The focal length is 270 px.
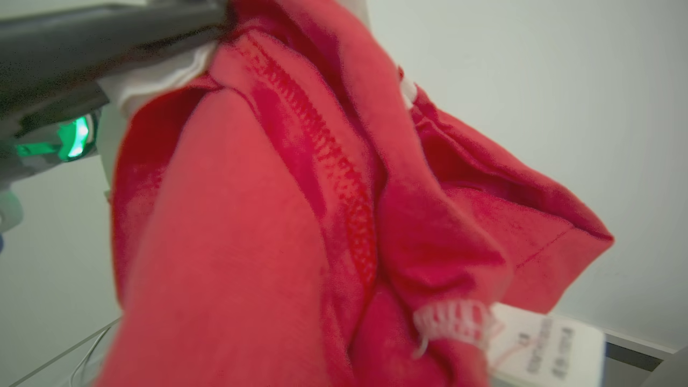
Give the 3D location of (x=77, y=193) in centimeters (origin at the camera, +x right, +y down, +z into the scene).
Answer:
(-55.2, -4.7, 52.1)

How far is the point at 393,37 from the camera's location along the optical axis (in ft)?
1.779

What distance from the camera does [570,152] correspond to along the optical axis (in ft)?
1.470

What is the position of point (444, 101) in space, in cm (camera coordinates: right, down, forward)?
(21.3, -23.8, 53.6)

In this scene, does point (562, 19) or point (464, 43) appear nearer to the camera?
point (562, 19)

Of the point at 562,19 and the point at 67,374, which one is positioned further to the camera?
the point at 67,374

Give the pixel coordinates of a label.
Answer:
[549,344]

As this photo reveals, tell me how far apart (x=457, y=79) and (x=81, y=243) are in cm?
86.7

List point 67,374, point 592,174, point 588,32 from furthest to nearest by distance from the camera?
point 67,374, point 592,174, point 588,32

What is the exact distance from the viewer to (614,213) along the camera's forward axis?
44.3 centimetres

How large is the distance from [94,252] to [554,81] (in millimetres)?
991

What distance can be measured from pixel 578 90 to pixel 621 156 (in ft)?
0.432

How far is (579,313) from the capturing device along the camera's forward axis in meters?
0.552

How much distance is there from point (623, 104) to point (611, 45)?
0.091 metres

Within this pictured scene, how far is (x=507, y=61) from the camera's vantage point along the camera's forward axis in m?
0.447

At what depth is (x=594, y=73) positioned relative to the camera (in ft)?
1.261

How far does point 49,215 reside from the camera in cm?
49.2

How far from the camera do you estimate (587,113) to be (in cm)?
41.1
